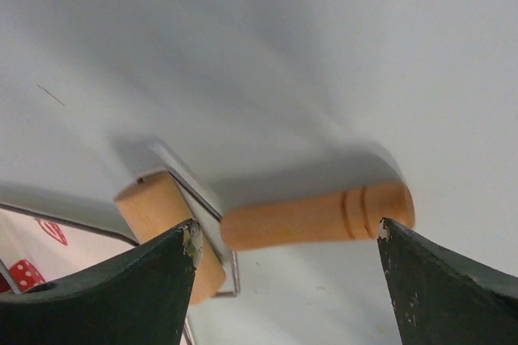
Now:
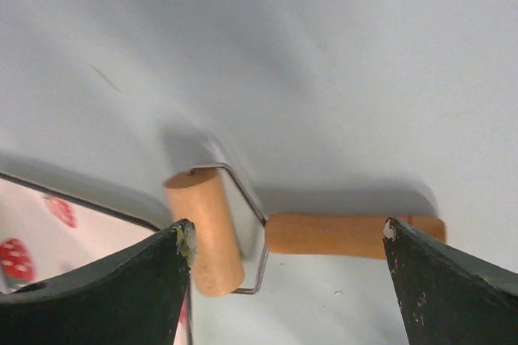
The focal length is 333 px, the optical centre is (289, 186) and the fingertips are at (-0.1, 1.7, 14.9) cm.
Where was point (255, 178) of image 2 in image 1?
[206, 173]
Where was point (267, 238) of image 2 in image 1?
[225, 236]
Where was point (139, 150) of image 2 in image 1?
[95, 161]
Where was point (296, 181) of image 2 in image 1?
[246, 170]
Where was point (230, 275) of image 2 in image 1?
[206, 279]
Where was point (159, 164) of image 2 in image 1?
[116, 173]
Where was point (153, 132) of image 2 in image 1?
[104, 143]
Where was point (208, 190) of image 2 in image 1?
[157, 195]
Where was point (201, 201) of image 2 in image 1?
[153, 208]
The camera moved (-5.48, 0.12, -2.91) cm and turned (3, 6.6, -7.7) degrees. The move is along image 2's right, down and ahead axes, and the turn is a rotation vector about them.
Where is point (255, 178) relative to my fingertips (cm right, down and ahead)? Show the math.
Match in image 1: (206, 173)
Lens distortion: small
Corrected for the turn = (206, 173) rotated by (-3, -6.6, 7.7) degrees = (166, 176)
Parallax in x = 166 - 255 = -89 px
Pixels from centre = 166 - 289 = -123 px
Depth = (focal length * move right - pixels from centre * move ahead) / parallax = (333 * (-5.48) - (-123) * (-2.91)) / (-89) = (-1824.84 - 357.93) / (-89) = -2182.77 / (-89) = 24.5 cm
Right of the camera = (x - centre x) * depth / focal length = (255 - 289) * 24.5 / 333 = -2.5 cm
Down from the camera = (y - centre y) * depth / focal length = (178 - 186) * 24.5 / 333 = -0.6 cm
Offset = (right, down, depth) - fingertips = (-2.5, -0.6, 24.5) - (-0.1, 1.7, 14.9) = (-2.4, -2.3, 9.6) cm
Is that point where the fingertips would close? no
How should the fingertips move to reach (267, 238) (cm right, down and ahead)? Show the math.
Match in image 1: (225, 236)
Lens distortion: small
Corrected for the turn = (225, 236) rotated by (-3, -6.6, 7.7) degrees = (176, 244)
Parallax in x = 176 - 267 = -91 px
Pixels from centre = 176 - 289 = -113 px
Depth = (focal length * move right - pixels from centre * move ahead) / parallax = (333 * (-5.48) - (-113) * (-2.91)) / (-91) = (-1824.84 - 328.83) / (-91) = -2153.67 / (-91) = 23.7 cm
Right of the camera = (x - centre x) * depth / focal length = (267 - 289) * 23.7 / 333 = -1.6 cm
Down from the camera = (y - centre y) * depth / focal length = (238 - 186) * 23.7 / 333 = 3.7 cm
Offset = (right, down, depth) - fingertips = (-1.6, 3.7, 23.7) - (-0.1, 1.7, 14.9) = (-1.5, 2.0, 8.8) cm
Is that point where the fingertips would close? no
